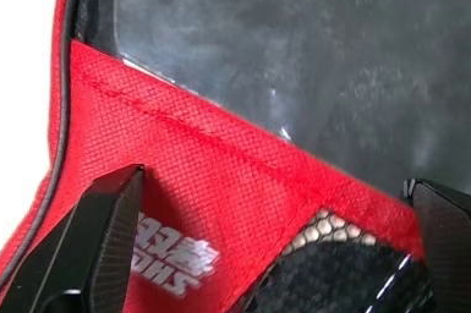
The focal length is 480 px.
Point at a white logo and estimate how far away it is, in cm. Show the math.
Location: (174, 262)
Edges: (159, 285), (180, 234)
Apparent size = √((180 − 159)² + (285 − 234)²) = 55 px
Physical size ≈ 1.5 cm
Distance from the camera = focal length × physical size / apparent size = 480 × 1.5 / 55 = 13.1 cm
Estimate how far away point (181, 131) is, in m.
0.136
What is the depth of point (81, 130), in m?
0.143
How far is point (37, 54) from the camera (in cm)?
16.0
